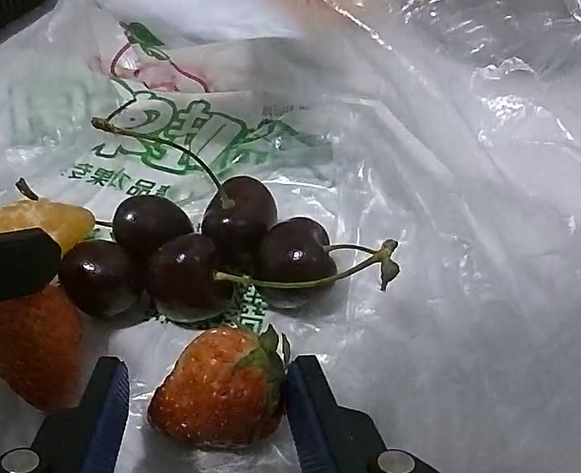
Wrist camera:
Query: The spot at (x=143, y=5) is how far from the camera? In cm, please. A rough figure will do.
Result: 17 cm
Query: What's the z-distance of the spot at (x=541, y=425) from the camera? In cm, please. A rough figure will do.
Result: 13 cm
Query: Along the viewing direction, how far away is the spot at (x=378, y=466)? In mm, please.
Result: 78 mm
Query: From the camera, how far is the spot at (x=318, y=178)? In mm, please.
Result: 199 mm
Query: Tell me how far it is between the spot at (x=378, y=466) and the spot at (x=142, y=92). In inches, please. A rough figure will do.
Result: 8 in
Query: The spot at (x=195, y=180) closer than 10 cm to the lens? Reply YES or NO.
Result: NO
